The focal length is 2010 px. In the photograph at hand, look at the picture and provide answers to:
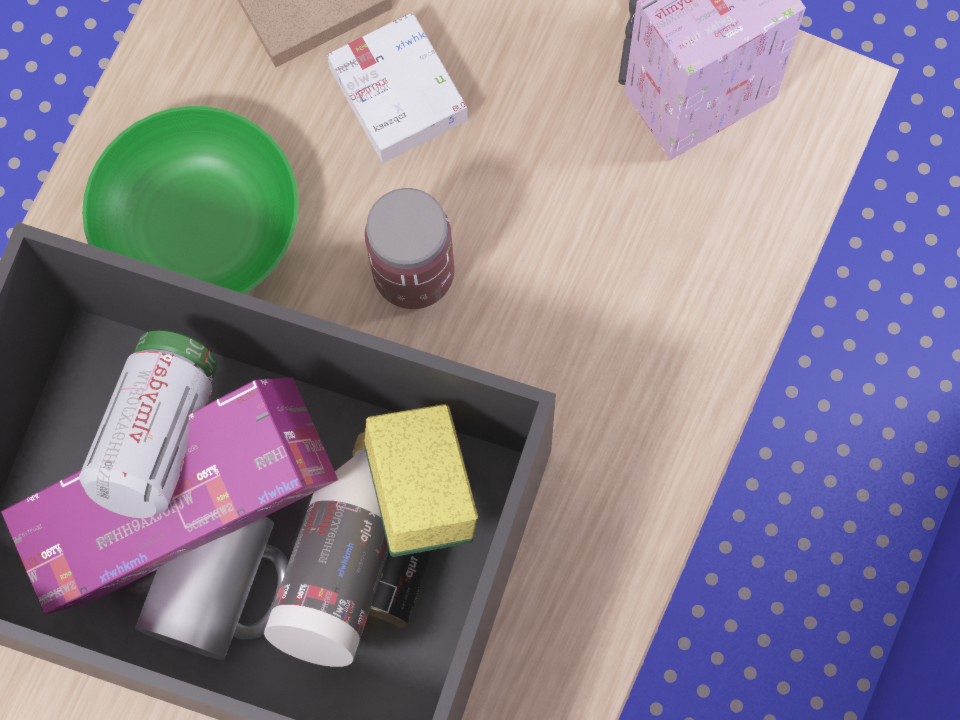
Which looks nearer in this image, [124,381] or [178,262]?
[124,381]

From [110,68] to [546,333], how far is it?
0.40 meters

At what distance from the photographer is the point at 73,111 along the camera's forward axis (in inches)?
87.52

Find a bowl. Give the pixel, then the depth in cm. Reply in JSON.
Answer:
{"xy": [194, 196], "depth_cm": 152.4}

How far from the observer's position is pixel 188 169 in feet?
5.02

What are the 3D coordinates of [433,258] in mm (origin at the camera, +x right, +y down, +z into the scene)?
(-33, -71, 1409)

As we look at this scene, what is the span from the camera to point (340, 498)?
1.35 m

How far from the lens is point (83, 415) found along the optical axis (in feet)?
4.86

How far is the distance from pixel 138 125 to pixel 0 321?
22.5cm

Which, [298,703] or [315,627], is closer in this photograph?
[315,627]

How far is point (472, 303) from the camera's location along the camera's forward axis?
150.2cm

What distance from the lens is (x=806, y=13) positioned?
2.24 metres

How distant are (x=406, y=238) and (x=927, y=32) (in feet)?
3.39

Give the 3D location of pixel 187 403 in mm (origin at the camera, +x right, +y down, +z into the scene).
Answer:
(-192, 29, 1319)

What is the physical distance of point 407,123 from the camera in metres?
1.51

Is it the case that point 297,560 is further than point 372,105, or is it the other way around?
point 372,105

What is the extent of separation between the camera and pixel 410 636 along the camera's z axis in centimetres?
143.4

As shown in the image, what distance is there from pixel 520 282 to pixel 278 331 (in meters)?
0.23
